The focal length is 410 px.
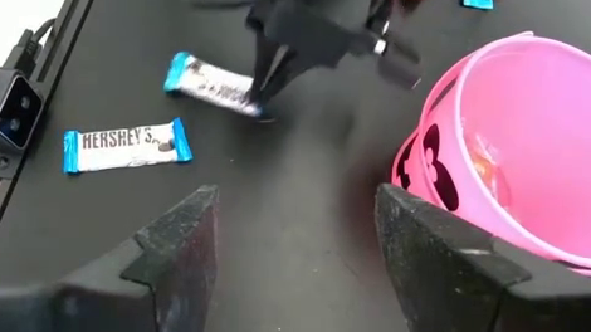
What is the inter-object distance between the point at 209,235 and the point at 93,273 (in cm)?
3.6

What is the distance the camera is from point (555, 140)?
0.323 m

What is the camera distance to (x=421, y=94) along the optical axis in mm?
385

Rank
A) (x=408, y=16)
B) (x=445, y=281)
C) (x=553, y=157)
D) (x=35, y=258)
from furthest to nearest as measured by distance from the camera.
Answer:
1. (x=408, y=16)
2. (x=553, y=157)
3. (x=35, y=258)
4. (x=445, y=281)

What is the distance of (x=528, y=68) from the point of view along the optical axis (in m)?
0.295

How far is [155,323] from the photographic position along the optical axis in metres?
0.062

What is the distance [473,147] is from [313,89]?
13.8cm

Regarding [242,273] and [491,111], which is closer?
[242,273]

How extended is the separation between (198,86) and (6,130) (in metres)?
0.141

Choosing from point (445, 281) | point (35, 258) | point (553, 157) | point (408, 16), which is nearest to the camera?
point (445, 281)

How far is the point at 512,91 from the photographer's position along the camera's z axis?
0.312 metres

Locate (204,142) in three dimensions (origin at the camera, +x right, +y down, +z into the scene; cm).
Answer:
(-7.3, -1.9, 31.9)

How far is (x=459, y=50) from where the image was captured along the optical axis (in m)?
0.414

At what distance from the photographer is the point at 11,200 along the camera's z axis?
27.1 cm

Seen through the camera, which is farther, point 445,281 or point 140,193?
point 140,193

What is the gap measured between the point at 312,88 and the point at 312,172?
0.078 meters

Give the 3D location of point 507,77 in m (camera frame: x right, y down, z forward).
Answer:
(0.151, -0.064, 0.301)

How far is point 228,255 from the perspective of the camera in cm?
29.7

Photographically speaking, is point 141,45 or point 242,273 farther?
point 141,45

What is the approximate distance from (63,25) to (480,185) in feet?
1.093

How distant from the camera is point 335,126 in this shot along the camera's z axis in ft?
1.157

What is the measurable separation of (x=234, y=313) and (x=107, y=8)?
27.4 centimetres

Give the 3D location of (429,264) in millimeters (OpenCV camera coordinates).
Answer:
(26, 19, 84)
